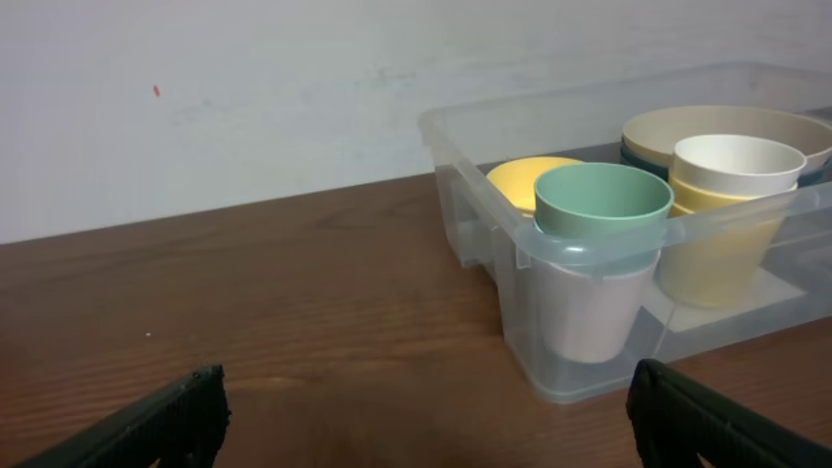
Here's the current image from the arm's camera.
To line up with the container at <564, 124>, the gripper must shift right.
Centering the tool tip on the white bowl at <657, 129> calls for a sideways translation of 24.8 cm right.
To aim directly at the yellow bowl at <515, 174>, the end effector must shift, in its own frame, down.
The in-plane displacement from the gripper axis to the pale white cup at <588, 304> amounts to 9.4 cm right and 6.5 cm down.
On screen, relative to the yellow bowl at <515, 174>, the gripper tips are lower.
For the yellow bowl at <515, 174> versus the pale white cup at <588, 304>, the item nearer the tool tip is the pale white cup.
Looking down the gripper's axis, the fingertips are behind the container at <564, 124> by 38.4 cm.
